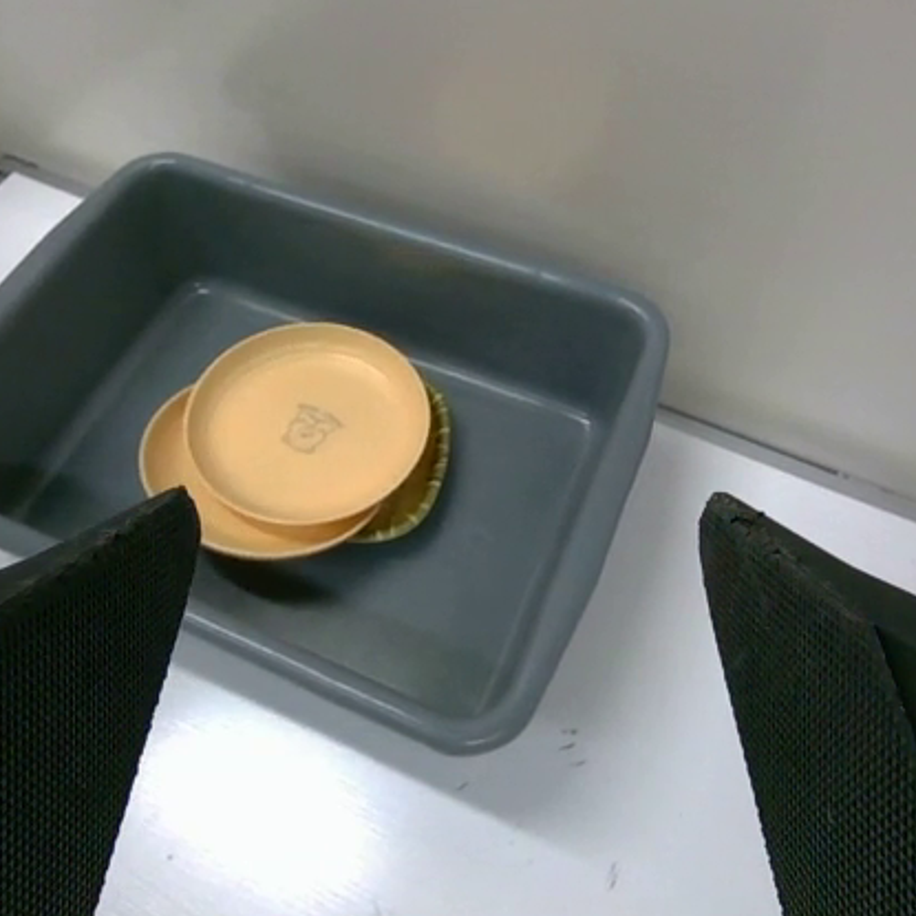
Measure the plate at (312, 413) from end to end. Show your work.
True span ≈ 20.2 cm
Edges: (186, 423), (429, 423)
Span in pixels = 429 - 186 = 243 px
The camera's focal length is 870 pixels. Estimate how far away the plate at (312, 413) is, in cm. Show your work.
Distance from the camera = focal length * true span / span in pixels = 870 * 20.2 / 243 = 72.3 cm
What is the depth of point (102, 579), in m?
0.111
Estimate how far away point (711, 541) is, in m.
0.139
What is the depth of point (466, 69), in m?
0.619
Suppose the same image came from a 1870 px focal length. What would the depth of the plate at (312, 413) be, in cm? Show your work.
Distance from the camera = focal length * true span / span in pixels = 1870 * 20.2 / 243 = 155.4 cm
